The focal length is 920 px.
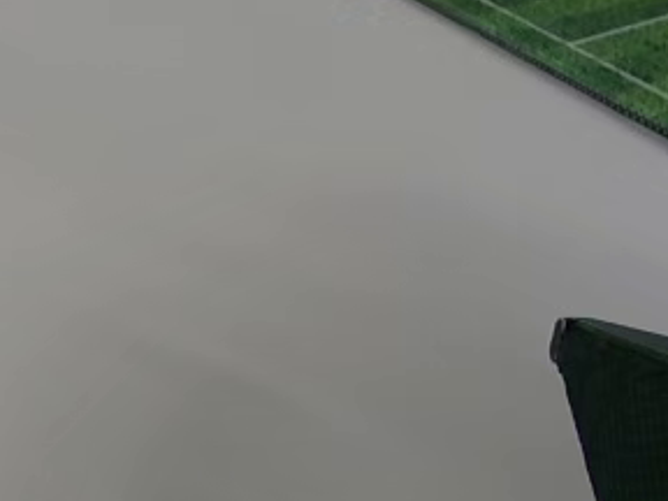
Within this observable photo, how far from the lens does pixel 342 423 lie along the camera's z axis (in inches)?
5.65

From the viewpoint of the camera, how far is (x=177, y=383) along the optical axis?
5.76 inches

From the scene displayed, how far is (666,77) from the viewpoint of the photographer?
0.867 ft

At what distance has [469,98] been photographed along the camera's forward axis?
0.817ft

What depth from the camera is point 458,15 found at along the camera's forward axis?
283 millimetres

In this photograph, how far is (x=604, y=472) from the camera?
9.6cm

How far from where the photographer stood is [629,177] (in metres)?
0.23
